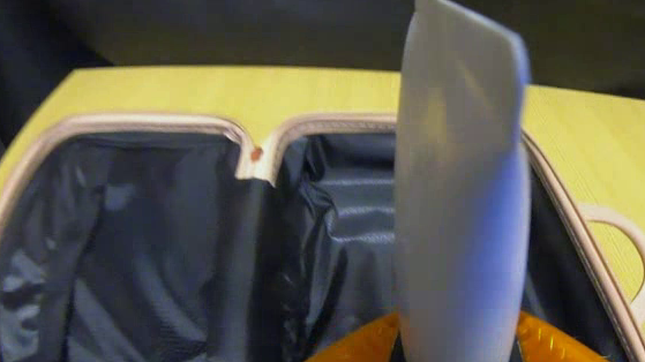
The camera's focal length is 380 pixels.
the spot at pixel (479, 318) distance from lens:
3 inches
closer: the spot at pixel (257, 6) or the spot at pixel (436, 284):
the spot at pixel (436, 284)
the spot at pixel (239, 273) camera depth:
8 inches
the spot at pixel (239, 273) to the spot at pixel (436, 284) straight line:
5 inches
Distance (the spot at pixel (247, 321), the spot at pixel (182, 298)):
2 inches
